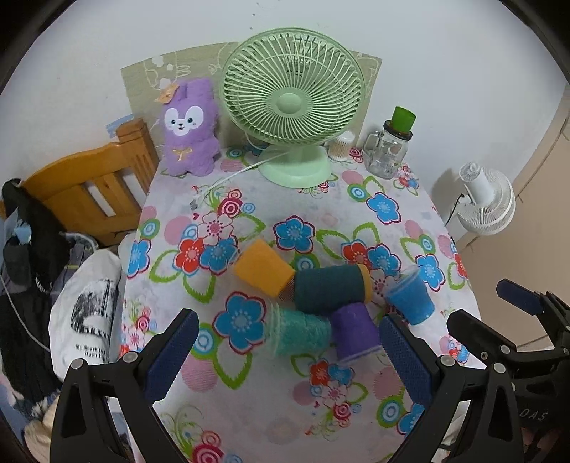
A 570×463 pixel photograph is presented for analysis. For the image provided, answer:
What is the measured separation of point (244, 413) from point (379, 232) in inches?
15.89

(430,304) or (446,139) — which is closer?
(430,304)

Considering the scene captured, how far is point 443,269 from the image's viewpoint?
383 mm

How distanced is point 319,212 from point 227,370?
329 millimetres

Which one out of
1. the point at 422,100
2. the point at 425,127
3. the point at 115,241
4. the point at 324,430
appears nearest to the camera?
the point at 324,430

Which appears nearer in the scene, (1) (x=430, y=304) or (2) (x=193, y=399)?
(2) (x=193, y=399)

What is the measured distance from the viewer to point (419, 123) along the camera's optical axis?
502mm

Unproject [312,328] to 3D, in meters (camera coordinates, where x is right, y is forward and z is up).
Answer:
(0.033, 0.261, -0.101)

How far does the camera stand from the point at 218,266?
0.35 metres

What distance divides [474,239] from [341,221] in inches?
50.86

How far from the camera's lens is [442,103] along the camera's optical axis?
0.42 m

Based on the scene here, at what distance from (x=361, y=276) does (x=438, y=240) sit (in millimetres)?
279

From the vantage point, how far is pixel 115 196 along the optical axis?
0.52 metres

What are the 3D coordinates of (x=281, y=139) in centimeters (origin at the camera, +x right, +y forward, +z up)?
(-0.8, 33.0, 17.9)

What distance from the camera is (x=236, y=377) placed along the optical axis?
26.8 cm

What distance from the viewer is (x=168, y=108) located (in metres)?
0.34

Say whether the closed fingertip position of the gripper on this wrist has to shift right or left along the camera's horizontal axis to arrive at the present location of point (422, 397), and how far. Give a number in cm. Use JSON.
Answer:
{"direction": "right", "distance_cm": 5.4}

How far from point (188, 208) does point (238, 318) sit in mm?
247

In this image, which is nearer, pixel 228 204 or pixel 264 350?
pixel 264 350

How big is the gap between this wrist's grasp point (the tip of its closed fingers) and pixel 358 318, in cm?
17.9

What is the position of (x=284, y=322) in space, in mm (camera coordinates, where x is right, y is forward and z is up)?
(-3, 253, -89)

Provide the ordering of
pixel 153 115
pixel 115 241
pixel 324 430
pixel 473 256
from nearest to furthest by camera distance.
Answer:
1. pixel 324 430
2. pixel 153 115
3. pixel 115 241
4. pixel 473 256

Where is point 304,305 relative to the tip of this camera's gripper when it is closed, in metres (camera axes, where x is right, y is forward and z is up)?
(0.024, 0.162, -0.044)

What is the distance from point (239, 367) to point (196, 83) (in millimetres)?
533

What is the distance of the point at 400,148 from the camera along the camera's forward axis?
0.42m

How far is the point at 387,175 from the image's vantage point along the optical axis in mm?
490

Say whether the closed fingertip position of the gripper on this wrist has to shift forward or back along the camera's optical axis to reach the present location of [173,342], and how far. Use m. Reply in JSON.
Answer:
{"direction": "back", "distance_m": 0.048}
